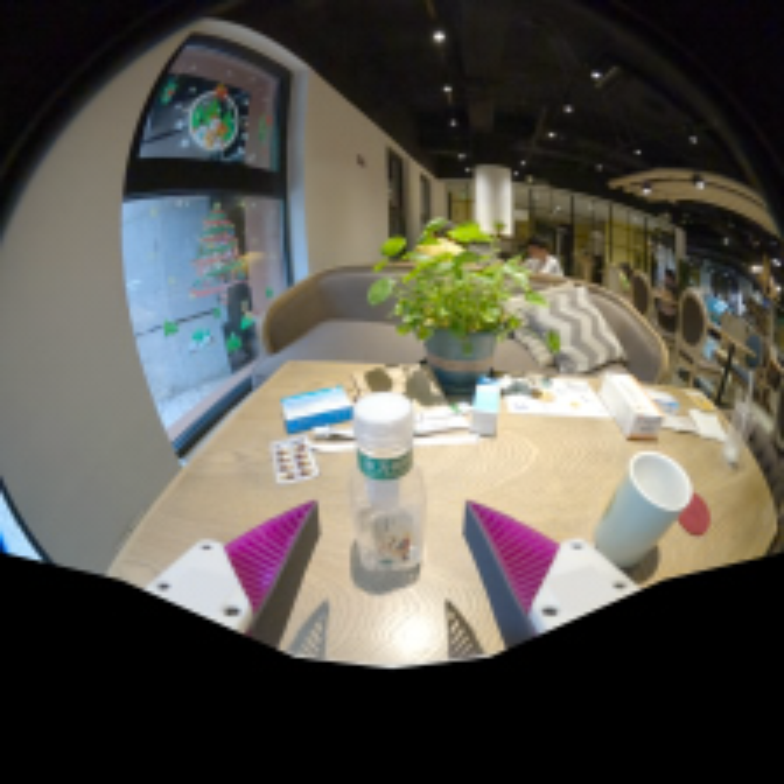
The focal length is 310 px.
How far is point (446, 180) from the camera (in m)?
4.82
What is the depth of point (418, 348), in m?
1.24
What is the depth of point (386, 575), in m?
0.24
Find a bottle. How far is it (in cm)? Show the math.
Pixel: (386, 491)
Edges: (351, 481), (421, 481)
Size in the image = 421 − 351 = 70 px
Physical size ≈ 5.0 cm
Distance = focal length × physical size ÷ size in the image = 310 × 5.0 ÷ 70 = 22.1 cm
